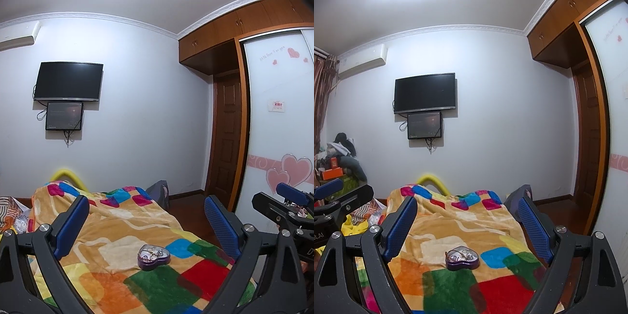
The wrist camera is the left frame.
How far away does the television at 68,80 sit from the point where this was shot? In cm, please. Just the number. -> 117.1
Depth reading at the colourful blanket at 122,232? In cm, please. Just the number. -> 50.7
Is the purple heart-shaped tin at 154,257 or is the spot at 144,277 the farther one from the camera? -> purple heart-shaped tin at 154,257
closer one? the spot at 102,261 / the spot at 181,152 -> spot at 102,261
I want the one farther from the camera, the spot at 219,134 or the spot at 189,227. -> spot at 219,134
